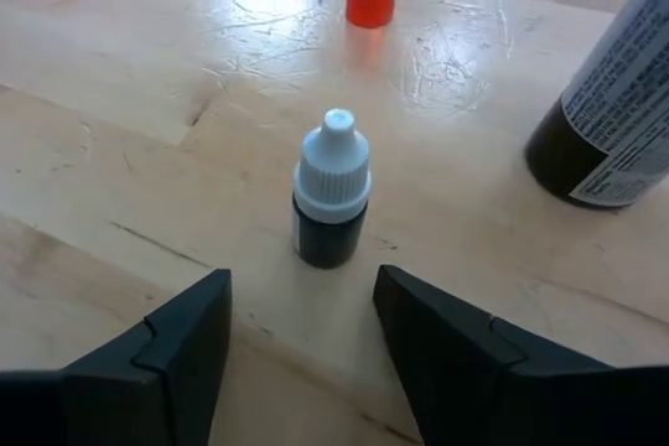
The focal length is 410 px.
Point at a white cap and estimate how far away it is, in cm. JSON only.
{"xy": [330, 186], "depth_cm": 7.9}
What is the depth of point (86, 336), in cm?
9.5
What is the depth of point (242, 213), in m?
0.11
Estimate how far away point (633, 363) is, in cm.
8.7
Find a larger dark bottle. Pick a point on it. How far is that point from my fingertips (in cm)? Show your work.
Where the fingertips would meet: at (315, 289), depth ≈ 10.9 cm
Larger dark bottle: at (615, 112), depth ≈ 9.3 cm
Ahead = object depth - fingertip depth = 9.3 - 10.9 = -1.6 cm
Right of the fingertips ≈ 6.8 cm
Down from the fingertips ≈ -4.4 cm
Straight-line distance = √(ahead² + right² + down²) = √((-1.6)² + 6.8² + (-4.4)²) = 8.3 cm
